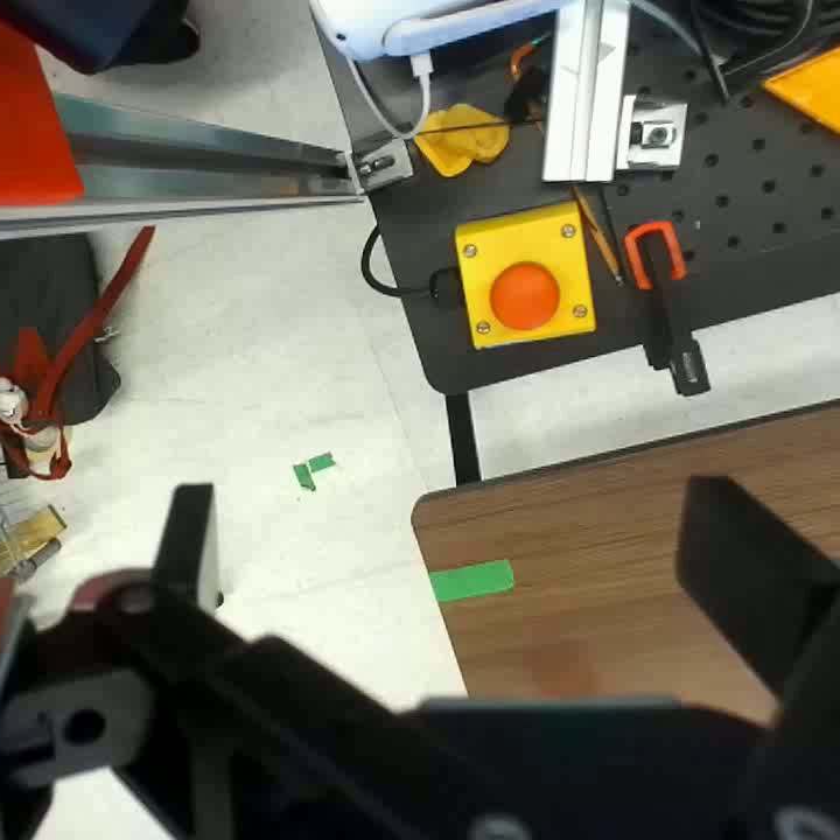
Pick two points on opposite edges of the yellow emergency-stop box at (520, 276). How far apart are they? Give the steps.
Real size ≈ 7.4 cm
Endpoints: (463, 287), (587, 265)
Size in pixels = √((587 - 463)² + (287 - 265)²) = 126 px
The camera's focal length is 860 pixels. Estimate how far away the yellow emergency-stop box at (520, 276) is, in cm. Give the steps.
Depth = focal length × real size / size in pixels = 860 × 7.4 / 126 = 50.5 cm
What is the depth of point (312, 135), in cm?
130.5
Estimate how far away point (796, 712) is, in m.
0.09
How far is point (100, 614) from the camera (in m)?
0.11
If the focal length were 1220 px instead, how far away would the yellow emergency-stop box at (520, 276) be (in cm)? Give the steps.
Depth = focal length × real size / size in pixels = 1220 × 7.4 / 126 = 71.7 cm
